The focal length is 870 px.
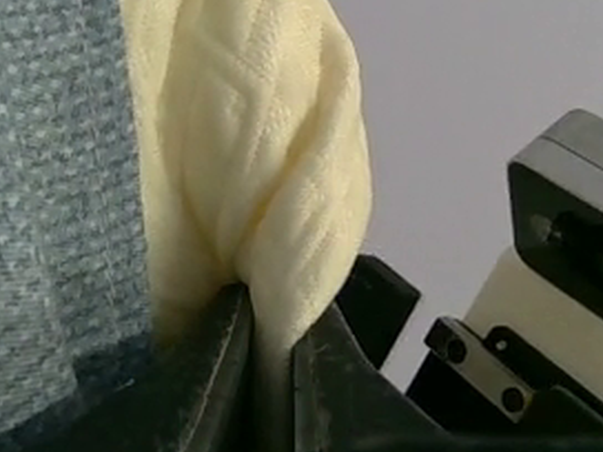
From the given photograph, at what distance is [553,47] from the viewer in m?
0.674

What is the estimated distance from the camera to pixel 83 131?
123mm

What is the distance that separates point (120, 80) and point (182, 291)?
0.115ft

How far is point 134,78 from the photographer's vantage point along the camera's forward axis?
5.22 inches

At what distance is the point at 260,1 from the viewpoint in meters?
0.137

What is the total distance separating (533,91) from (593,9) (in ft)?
0.252

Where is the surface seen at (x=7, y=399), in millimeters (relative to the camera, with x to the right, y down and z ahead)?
(-39, 23, 116)

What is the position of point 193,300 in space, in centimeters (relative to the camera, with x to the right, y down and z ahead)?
(-1.7, 1.2, 13.9)

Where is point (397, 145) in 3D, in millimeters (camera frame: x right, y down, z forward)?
(79, -66, 705)

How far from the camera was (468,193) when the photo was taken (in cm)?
70.3

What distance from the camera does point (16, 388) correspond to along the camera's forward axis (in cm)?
11.7

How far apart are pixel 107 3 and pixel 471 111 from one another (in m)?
0.593

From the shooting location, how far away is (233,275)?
0.140 meters

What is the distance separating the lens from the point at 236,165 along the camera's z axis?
0.436ft

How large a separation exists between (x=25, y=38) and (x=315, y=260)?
0.170 ft

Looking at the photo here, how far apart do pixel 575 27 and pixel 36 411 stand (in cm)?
63.0

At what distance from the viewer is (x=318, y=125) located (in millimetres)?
139
